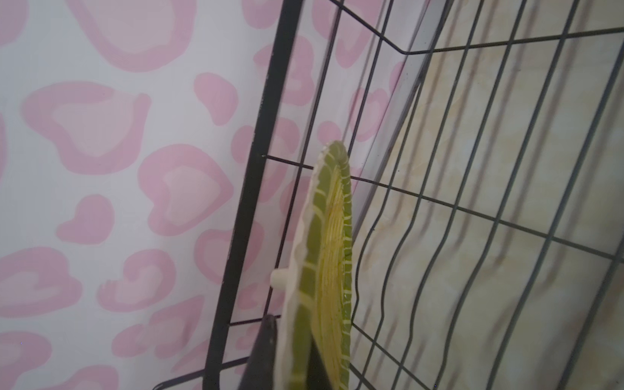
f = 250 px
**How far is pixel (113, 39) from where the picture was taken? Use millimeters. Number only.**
136

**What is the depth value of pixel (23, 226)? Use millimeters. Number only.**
141

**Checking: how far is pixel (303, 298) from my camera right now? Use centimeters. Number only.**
7.1

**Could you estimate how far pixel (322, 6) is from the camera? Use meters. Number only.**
0.209

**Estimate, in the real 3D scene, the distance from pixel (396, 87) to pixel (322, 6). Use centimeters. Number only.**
11.7

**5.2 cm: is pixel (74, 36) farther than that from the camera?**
yep

